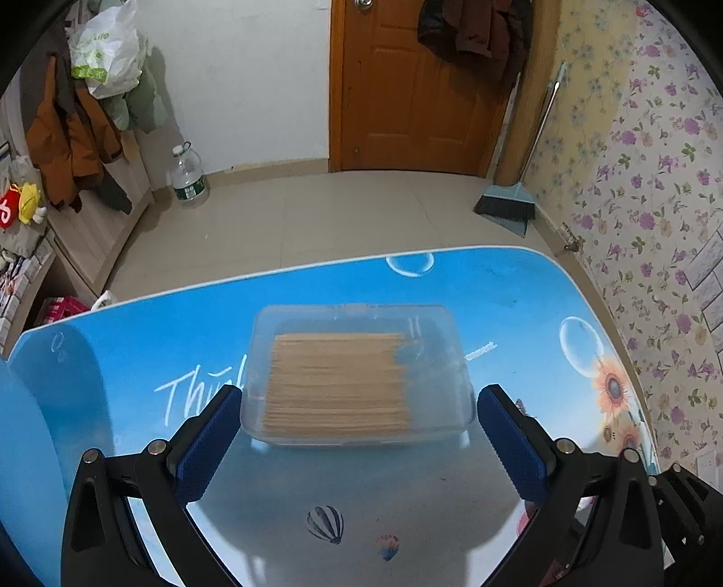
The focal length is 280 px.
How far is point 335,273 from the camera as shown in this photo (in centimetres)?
17.7

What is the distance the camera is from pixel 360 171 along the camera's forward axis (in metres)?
1.310

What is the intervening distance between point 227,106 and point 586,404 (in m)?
1.438

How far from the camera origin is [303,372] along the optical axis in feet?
0.411

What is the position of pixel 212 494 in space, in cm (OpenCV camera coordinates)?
(-6.9, 8.7, 9.3)

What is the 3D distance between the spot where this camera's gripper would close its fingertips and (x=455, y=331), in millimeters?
64

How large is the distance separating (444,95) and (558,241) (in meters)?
0.863

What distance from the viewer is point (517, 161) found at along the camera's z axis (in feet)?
3.600

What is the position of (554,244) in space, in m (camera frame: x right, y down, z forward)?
(0.896, -0.287, 1.039)

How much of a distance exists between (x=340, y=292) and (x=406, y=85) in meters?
1.275

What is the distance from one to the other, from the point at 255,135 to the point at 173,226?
0.576m

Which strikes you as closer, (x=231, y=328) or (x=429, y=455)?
(x=429, y=455)

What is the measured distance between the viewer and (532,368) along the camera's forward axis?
14.1cm

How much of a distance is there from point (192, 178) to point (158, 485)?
1.403 meters

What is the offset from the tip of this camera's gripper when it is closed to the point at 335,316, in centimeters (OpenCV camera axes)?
(-1.2, -3.0, 0.7)

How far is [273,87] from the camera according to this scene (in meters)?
0.884

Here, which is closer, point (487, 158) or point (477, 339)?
point (477, 339)

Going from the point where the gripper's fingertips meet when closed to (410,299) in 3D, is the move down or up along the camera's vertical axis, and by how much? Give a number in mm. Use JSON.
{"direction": "up", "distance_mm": 39}

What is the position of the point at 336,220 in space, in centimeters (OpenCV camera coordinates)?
(-9.5, -34.4, 107.6)

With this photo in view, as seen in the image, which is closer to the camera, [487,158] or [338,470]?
[338,470]

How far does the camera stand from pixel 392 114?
107.2cm

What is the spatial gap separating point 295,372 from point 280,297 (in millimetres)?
55

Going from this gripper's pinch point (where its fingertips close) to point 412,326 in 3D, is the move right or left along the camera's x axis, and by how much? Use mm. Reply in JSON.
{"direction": "right", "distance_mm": 28}

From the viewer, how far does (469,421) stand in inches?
4.85

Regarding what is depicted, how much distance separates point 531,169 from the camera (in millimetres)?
1089

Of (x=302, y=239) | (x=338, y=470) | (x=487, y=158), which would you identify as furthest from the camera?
(x=487, y=158)

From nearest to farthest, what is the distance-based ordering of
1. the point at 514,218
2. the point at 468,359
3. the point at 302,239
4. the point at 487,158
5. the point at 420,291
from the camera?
1. the point at 468,359
2. the point at 420,291
3. the point at 302,239
4. the point at 514,218
5. the point at 487,158
